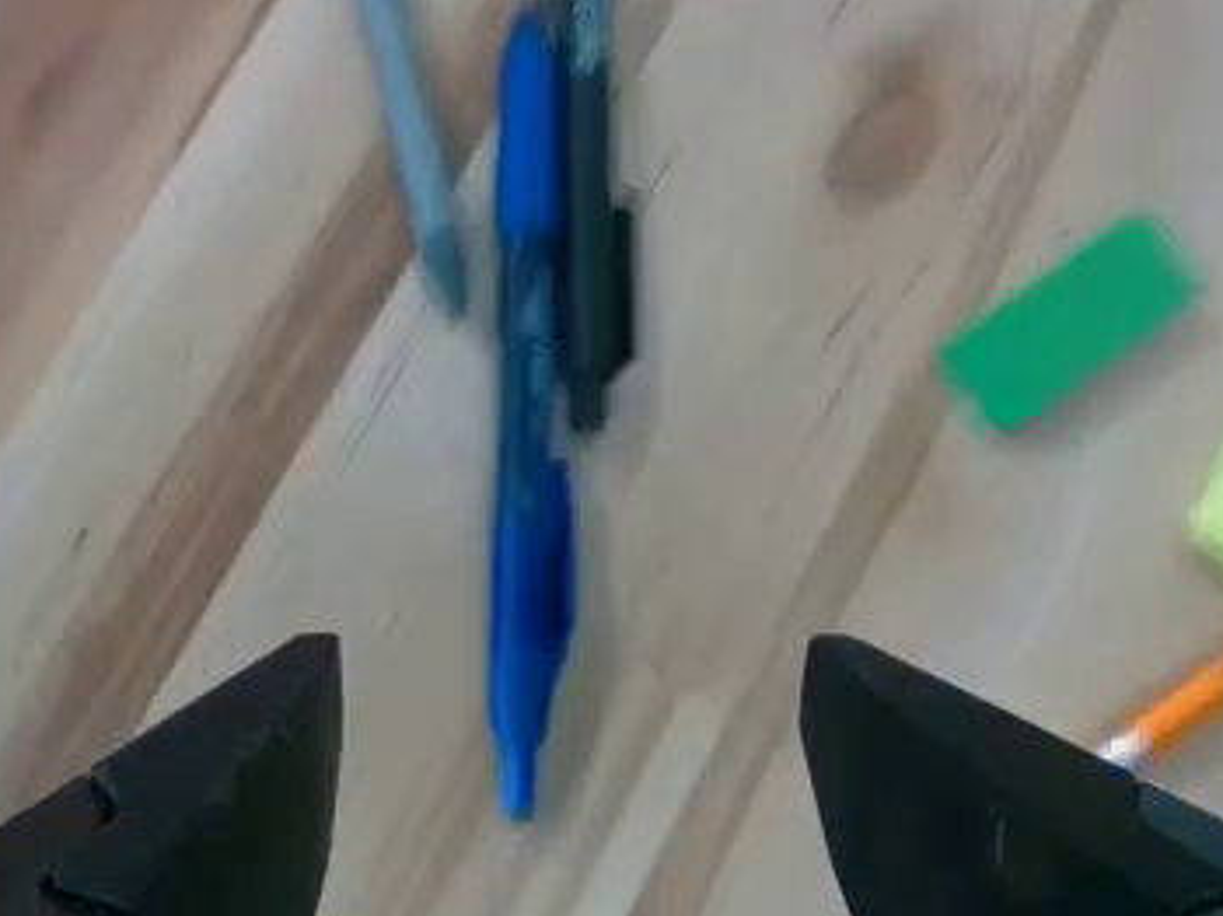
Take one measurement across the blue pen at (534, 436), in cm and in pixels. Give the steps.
Real size ≈ 13.9 cm
Edges: (529, 816), (541, 23)
Apparent size = √((541 - 529)² + (816 - 23)²) = 793 px
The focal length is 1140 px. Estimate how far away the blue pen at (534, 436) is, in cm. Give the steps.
Depth = focal length · real size / apparent size = 1140 · 13.9 / 793 = 20.0 cm
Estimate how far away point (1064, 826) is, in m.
0.07
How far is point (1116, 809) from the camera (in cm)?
7.1
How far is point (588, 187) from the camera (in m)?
0.20
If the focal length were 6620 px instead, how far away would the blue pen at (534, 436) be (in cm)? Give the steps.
Depth = focal length · real size / apparent size = 6620 · 13.9 / 793 = 116.0 cm
